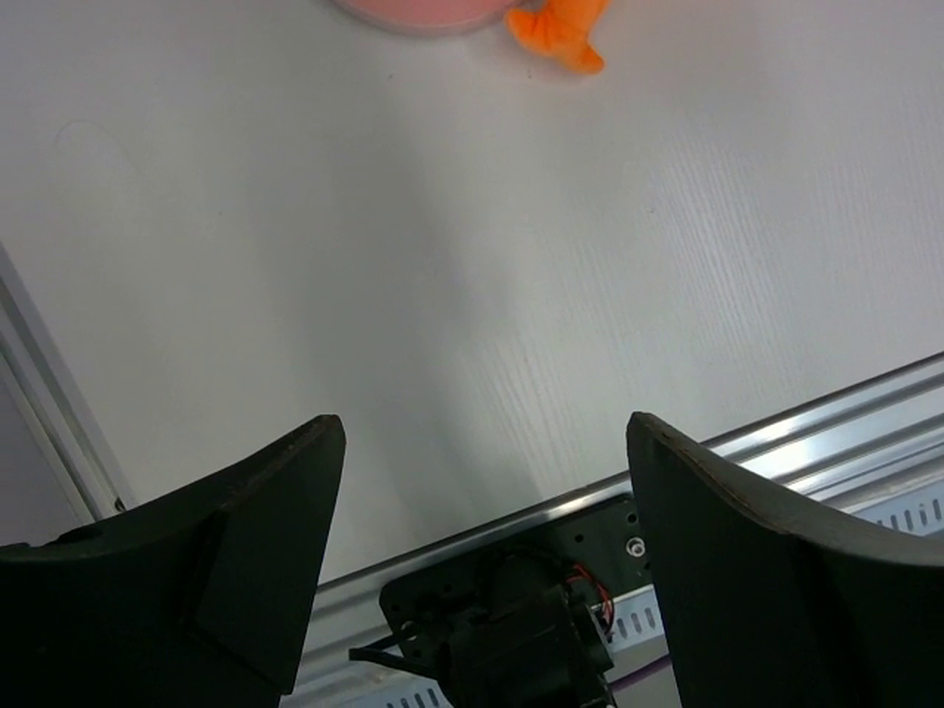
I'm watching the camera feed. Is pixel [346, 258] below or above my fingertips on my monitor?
above
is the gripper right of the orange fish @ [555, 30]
nope
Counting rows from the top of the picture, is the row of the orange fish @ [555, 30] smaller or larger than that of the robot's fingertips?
smaller
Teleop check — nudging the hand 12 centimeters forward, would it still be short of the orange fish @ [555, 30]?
yep
